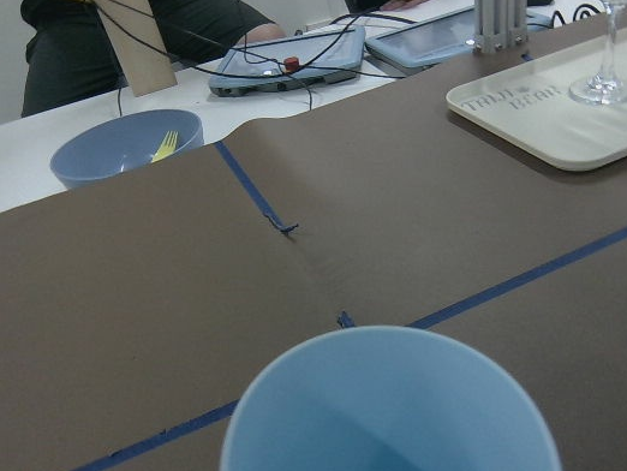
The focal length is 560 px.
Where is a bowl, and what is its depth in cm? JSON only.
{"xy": [121, 144], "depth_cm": 77.6}
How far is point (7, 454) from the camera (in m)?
0.347
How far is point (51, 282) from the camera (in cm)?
48.5
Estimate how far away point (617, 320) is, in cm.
35.6
